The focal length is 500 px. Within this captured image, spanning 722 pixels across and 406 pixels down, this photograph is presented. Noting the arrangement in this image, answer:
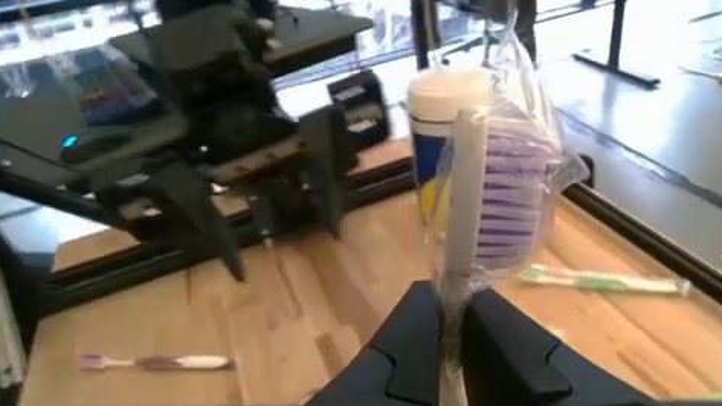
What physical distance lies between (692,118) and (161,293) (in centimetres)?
282.4

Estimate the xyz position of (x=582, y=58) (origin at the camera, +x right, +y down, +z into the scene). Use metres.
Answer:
(1.588, -1.035, 3.428)

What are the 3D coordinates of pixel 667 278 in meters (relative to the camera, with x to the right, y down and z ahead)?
(0.357, 0.088, 0.541)

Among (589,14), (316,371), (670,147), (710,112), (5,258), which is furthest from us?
(589,14)

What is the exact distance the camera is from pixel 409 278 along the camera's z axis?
0.625 m

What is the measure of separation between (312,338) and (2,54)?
328.7cm

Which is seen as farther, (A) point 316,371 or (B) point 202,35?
(A) point 316,371

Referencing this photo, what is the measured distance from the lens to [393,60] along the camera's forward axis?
3584mm

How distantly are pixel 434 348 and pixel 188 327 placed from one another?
608 mm

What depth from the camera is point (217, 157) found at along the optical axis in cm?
31.3

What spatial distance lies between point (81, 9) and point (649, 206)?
3213 mm

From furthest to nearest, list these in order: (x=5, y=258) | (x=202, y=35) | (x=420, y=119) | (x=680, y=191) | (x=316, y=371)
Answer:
(x=680, y=191)
(x=5, y=258)
(x=420, y=119)
(x=316, y=371)
(x=202, y=35)

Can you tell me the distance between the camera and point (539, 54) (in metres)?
3.613

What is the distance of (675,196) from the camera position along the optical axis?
203.1 centimetres

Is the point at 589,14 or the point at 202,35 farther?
the point at 589,14

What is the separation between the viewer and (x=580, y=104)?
2884mm

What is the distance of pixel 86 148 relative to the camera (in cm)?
93.6

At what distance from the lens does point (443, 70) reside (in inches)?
24.07

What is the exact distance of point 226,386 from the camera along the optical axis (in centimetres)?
53.6

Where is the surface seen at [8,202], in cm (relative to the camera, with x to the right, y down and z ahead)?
(-43.2, 0.0, 64.8)

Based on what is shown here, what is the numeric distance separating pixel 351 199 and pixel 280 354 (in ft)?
0.951

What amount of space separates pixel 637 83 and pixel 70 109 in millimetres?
3053
